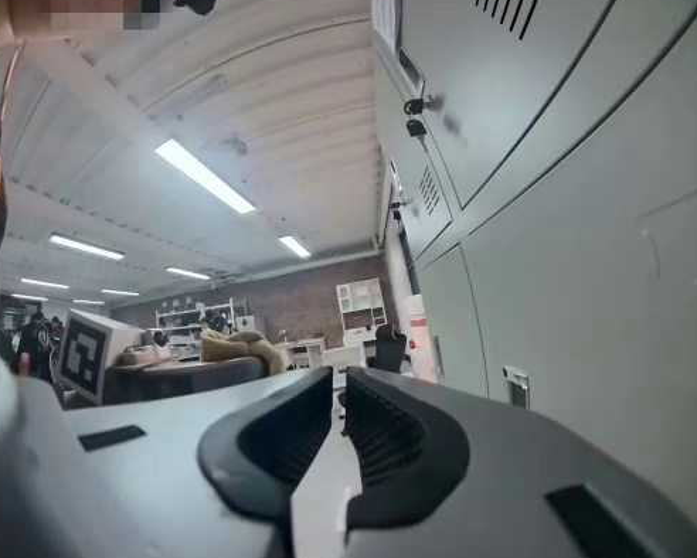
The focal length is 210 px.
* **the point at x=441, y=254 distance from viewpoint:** 1.1 ft
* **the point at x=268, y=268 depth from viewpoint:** 15.0 ft
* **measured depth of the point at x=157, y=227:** 7.9 ft
